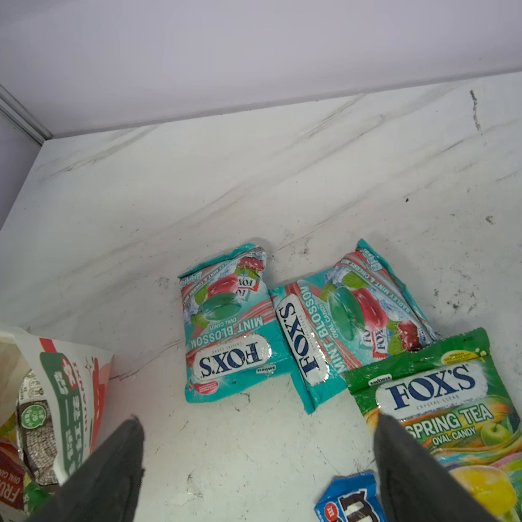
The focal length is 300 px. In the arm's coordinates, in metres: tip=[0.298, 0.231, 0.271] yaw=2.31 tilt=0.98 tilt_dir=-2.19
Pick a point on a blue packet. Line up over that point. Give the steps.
Blue packet: at (237, 351)
Where the gripper would land: (326, 428)
Gap right in the image ≈ -0.087 m
Gap up in the image ≈ 0.072 m
Image right, in the arm's axes = (cos(yaw), sin(yaw)) = (cos(2.31), sin(2.31)) = (-0.674, 0.739)
Image up, in the arm's axes = (-sin(yaw), cos(yaw)) = (-0.739, -0.674)
Move = gap right × image right + gap up × image up = -0.087 × (-0.674, 0.739) + 0.072 × (-0.739, -0.674) = (0.005, -0.113) m
New position = tip + move = (0.298, 0.231) + (0.005, -0.113) = (0.303, 0.118) m
Length of the move = √(0.005² + (-0.113)²) = 0.113 m
Lined up already (within 0.02 m)? 0.113 ≥ 0.02, so no
